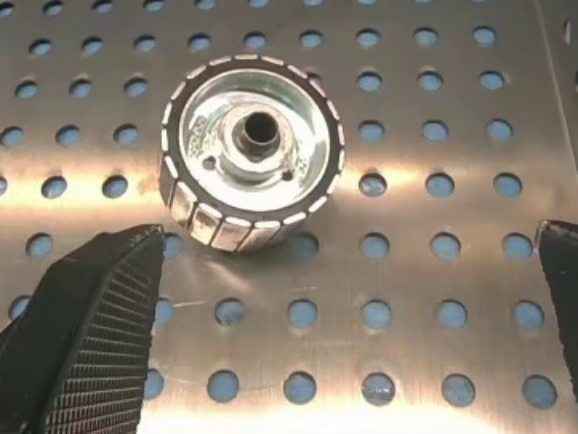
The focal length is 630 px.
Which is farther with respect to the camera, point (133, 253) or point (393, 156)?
point (393, 156)

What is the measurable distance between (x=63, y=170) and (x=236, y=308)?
6.5 cm

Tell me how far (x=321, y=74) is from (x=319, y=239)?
0.05 m

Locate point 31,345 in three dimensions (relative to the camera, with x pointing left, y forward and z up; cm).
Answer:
(2.8, 6.8, -1.4)

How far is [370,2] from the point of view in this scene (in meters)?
0.20

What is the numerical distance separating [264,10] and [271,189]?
0.08 meters

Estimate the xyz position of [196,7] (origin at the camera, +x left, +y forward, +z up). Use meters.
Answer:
(0.031, 0.205, 0.070)

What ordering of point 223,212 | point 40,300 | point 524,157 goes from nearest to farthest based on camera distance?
point 40,300
point 223,212
point 524,157

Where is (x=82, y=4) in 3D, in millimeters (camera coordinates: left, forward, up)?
(70, 207, 72)

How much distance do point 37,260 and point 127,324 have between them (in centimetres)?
9.4

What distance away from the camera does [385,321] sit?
0.525 feet

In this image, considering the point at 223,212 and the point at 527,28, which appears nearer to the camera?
the point at 223,212

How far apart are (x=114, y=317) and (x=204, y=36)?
14.1 cm

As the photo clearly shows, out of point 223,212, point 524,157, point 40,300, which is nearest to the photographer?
point 40,300

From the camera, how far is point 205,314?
16.2cm

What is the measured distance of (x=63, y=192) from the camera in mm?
176

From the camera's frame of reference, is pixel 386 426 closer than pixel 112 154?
Yes

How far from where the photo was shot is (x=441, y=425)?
14.9cm

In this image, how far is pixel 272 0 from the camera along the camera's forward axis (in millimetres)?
206

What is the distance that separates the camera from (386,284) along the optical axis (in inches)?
6.46

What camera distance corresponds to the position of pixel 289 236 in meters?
0.17

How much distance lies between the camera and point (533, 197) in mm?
172

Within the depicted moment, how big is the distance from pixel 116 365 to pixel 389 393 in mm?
90
